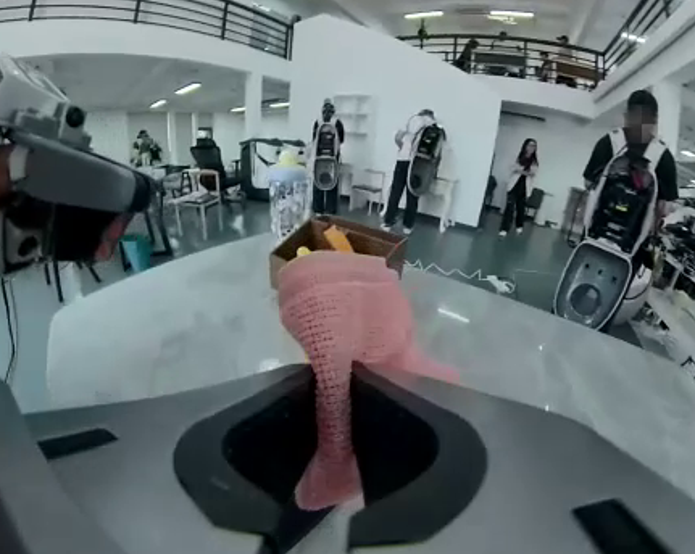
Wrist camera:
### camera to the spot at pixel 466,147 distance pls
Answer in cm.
310.1 cm

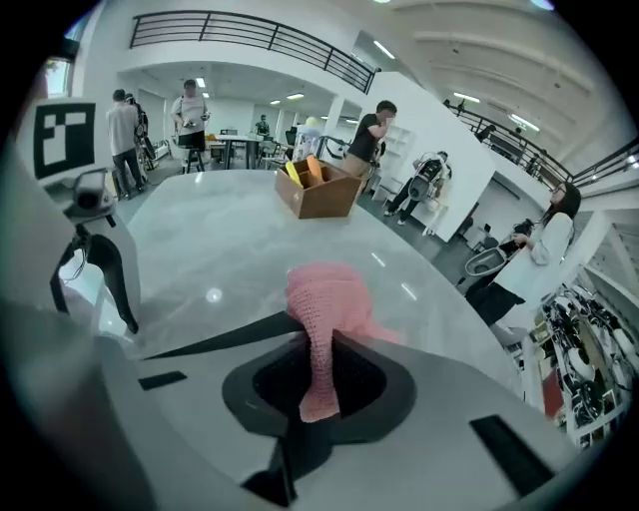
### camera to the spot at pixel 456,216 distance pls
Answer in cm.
256.1 cm

